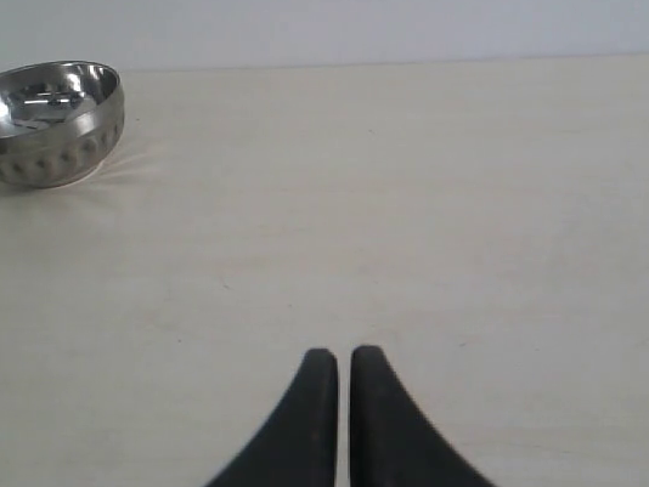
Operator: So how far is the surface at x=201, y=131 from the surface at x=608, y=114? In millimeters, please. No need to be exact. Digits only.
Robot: 365
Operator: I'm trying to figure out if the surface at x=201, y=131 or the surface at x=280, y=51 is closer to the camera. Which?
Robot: surface at x=201, y=131
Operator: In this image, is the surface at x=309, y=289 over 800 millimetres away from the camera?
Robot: no
